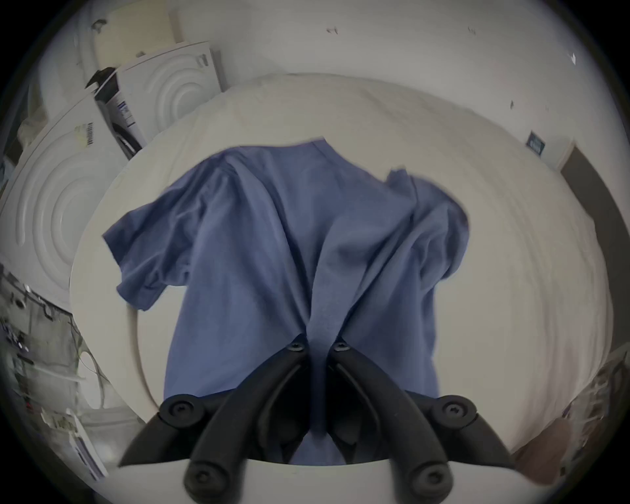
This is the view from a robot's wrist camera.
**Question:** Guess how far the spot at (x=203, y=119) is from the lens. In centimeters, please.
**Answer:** Looks like 35.5 cm.

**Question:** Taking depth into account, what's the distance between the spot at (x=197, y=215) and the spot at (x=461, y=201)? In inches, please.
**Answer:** Straight line: 12.3 in.

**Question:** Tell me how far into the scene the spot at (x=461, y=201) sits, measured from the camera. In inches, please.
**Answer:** It's about 7.2 in away.

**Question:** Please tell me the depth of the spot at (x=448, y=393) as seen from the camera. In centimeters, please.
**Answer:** About 10.0 cm.

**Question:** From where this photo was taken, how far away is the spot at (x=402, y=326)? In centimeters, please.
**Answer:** The camera is 11.9 cm from the spot at (x=402, y=326).

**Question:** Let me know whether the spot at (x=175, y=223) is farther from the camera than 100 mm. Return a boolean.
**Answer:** True

